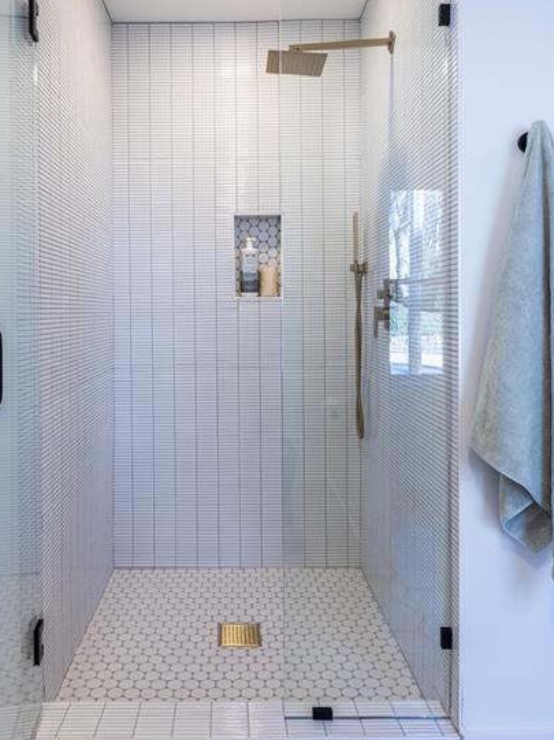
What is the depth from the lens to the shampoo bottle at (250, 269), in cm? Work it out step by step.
Edges: (248, 236), (249, 294)
Real size across the line of sight ≈ 26.3 cm
Size in pixels = √((249 − 248)² + (294 − 236)²) = 58 px
Focal length ≈ 550 px
Distance = focal length × real size ÷ size in pixels = 550 × 26.3 ÷ 58 = 249.4 cm
